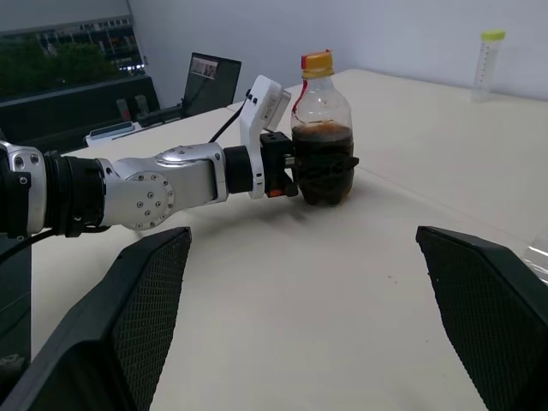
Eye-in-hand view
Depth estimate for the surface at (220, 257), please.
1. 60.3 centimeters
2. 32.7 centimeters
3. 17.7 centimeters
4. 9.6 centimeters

2.

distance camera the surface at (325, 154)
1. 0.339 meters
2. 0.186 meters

1.

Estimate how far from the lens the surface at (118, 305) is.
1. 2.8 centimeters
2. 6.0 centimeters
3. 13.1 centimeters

2.

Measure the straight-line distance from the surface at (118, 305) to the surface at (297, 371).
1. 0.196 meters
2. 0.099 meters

1.

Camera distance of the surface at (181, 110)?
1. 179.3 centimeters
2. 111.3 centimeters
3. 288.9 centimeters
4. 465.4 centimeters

2.

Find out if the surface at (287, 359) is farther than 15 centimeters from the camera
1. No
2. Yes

2.

